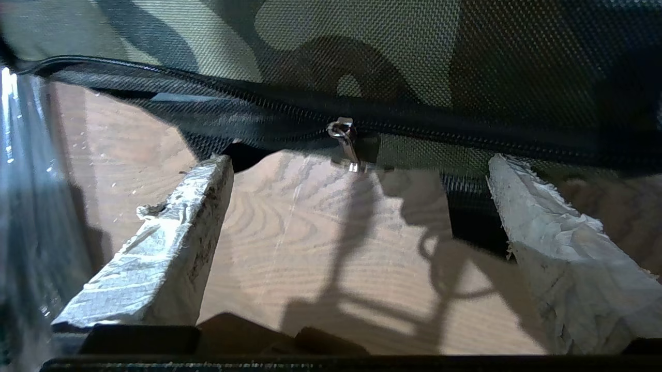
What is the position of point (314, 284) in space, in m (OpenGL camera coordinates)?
(-0.019, -0.100, -0.346)

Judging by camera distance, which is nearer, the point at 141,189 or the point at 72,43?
the point at 72,43

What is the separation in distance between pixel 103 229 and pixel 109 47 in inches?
15.45

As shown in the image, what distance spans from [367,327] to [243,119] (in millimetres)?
272

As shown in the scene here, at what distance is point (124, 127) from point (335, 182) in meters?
0.279

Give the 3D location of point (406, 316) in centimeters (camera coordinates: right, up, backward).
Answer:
(7.0, -12.1, -31.6)

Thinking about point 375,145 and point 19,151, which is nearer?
point 375,145

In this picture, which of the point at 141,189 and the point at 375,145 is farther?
the point at 141,189

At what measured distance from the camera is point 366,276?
1.056 ft

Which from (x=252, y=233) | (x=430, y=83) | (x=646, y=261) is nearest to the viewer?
(x=430, y=83)

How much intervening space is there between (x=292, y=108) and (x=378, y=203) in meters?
0.194

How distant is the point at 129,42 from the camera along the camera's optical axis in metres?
0.138

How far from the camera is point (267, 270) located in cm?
36.5

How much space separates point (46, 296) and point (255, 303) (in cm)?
30.4

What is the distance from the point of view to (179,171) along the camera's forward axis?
1.261 feet

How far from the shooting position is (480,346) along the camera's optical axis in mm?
297

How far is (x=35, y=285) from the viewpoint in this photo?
442 millimetres

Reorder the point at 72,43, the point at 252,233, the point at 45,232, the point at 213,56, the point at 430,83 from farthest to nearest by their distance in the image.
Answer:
the point at 45,232 → the point at 252,233 → the point at 72,43 → the point at 213,56 → the point at 430,83

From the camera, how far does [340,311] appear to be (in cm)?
34.2

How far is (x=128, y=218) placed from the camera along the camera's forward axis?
42.8 cm

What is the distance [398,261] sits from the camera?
0.306 m

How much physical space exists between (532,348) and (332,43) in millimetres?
302

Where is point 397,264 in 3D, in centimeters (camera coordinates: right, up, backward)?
(5.9, -7.0, -30.7)
